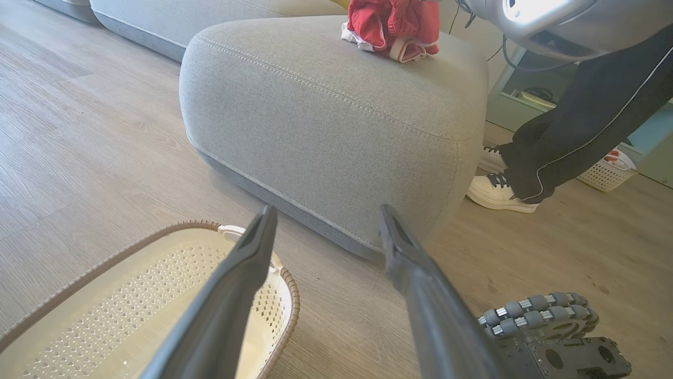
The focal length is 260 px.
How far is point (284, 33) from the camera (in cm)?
45.7
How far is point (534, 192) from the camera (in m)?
0.767
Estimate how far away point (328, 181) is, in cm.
42.9
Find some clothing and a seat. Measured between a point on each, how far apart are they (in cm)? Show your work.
Clothing: pixel (394, 24), depth ≈ 39.4 cm
Seat: pixel (325, 121), depth ≈ 38.8 cm
Difference across the image ≈ 18.6 cm
Depth difference = 39.4 - 38.8 = 0.6 cm
Total distance = √(difference across the image² + depth difference²) = √(18.6² + 0.6²) = 18.6 cm
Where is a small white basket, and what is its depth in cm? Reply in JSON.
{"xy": [604, 176], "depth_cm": 108.4}
